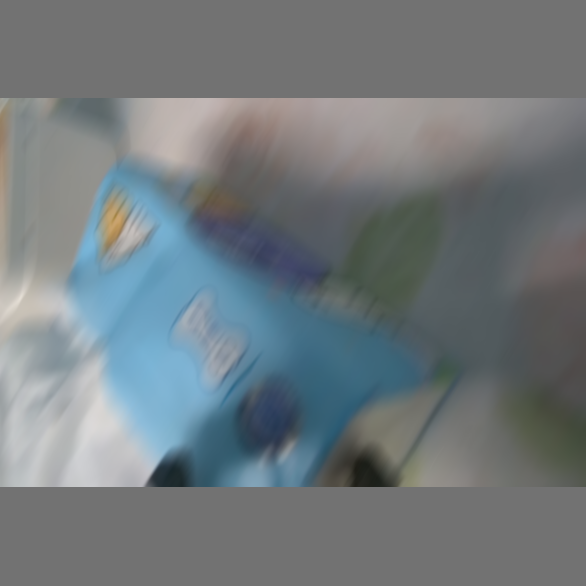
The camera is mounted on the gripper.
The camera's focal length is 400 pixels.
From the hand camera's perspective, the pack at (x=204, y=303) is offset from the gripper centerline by 3 centimeters up.
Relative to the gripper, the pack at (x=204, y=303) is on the left.
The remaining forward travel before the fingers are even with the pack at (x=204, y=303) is 2 centimeters.
